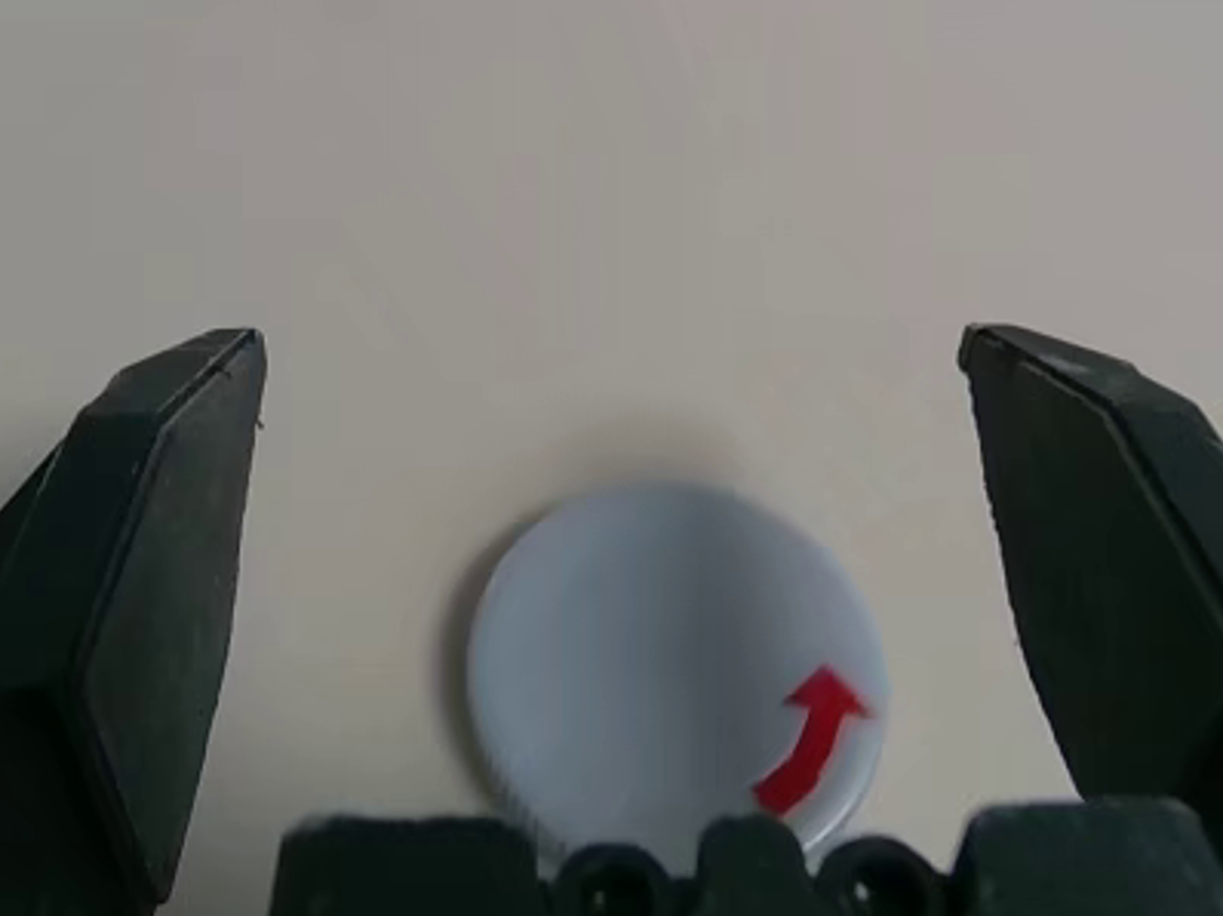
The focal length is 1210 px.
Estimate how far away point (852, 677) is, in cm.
14.9
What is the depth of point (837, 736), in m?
0.145
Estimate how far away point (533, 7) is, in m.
0.231
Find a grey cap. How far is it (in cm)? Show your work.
Location: (674, 665)
Edge pixels: (465, 677), (886, 677)
Apparent span = 886 - 465 = 421 px
Actual span ≈ 5.3 cm
Depth = focal length · actual span / apparent span = 1210 · 5.3 / 421 = 15.2 cm
